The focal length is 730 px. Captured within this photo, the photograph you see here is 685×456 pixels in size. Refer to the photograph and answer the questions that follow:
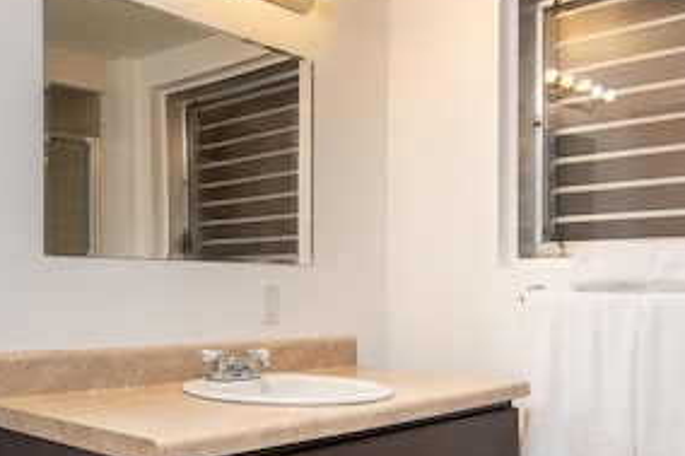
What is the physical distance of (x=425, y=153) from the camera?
2.46m

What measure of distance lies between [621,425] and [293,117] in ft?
3.95

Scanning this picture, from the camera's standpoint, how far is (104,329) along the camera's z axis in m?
1.63

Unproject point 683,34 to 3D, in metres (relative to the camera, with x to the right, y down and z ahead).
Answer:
(0.87, -0.50, 2.14)

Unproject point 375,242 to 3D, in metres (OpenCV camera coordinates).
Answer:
(0.09, 0.05, 2.46)

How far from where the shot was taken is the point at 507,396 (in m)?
1.87

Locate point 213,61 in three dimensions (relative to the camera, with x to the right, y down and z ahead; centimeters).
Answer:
(-35, -44, 196)

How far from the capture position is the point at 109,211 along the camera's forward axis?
166 cm

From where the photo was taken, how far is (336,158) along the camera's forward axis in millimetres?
2329

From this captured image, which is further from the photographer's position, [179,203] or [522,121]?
[522,121]

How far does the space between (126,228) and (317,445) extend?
0.72m

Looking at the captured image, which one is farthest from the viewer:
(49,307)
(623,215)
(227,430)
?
(623,215)

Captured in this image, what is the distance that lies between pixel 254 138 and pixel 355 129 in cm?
46

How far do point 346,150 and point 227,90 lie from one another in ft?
1.66

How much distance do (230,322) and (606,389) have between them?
98 cm

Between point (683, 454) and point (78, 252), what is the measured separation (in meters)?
1.50

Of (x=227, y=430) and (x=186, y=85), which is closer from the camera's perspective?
(x=227, y=430)

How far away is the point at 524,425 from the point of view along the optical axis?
213cm

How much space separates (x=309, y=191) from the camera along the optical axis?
2.22 meters

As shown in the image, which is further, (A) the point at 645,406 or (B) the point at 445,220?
(B) the point at 445,220

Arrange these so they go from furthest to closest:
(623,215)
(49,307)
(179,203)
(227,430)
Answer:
(623,215) > (179,203) > (49,307) > (227,430)

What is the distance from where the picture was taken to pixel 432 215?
2.43 m

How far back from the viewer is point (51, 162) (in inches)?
61.2
